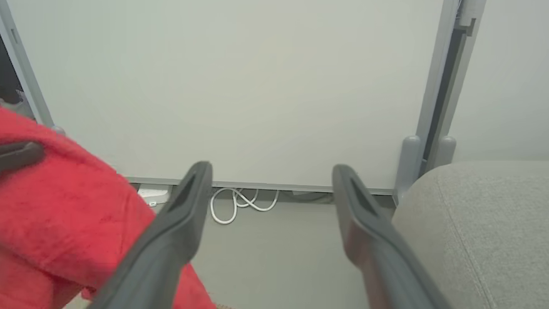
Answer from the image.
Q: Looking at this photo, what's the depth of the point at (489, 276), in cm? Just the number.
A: 28.2
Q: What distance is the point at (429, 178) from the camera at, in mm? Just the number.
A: 455
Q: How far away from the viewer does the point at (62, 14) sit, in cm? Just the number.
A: 69.0
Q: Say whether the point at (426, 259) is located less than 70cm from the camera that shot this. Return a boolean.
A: True
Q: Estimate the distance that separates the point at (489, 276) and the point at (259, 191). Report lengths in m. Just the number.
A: 0.728
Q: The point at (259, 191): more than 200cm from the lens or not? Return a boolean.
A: False
